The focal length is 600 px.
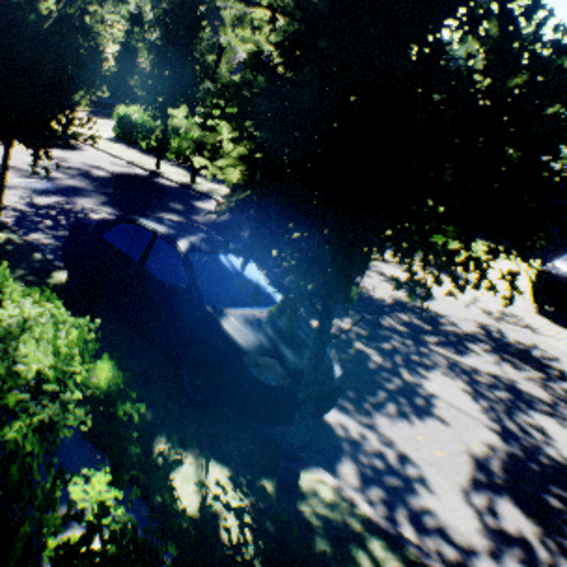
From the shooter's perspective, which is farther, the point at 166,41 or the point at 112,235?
the point at 166,41

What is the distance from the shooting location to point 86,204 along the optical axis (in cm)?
1551

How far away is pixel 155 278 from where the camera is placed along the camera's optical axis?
807cm

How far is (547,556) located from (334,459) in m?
2.16

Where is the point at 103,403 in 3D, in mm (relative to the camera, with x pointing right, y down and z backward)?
(-1292, 826, -4301)

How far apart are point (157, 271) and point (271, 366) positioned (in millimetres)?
2088

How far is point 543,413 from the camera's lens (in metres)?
10.6

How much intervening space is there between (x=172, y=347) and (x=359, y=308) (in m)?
6.15

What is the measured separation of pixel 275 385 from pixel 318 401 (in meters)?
0.73

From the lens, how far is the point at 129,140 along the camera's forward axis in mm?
29186

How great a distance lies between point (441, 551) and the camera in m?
6.69

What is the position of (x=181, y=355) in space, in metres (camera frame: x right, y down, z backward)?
(-1.33, 0.87, -7.76)

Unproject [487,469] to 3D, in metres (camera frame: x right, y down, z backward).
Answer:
(2.38, 2.14, -8.45)

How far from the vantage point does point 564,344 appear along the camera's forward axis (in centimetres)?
1453

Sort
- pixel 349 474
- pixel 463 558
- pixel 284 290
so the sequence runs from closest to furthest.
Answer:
pixel 284 290 < pixel 463 558 < pixel 349 474

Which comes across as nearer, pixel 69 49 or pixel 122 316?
pixel 122 316

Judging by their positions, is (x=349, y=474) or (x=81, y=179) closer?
(x=349, y=474)

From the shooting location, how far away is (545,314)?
16.7 m

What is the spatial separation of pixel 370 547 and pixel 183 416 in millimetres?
2302

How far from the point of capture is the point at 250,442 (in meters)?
7.15

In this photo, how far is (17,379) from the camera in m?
4.03

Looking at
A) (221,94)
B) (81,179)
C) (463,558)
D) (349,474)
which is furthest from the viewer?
(81,179)

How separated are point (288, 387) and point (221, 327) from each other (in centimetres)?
100
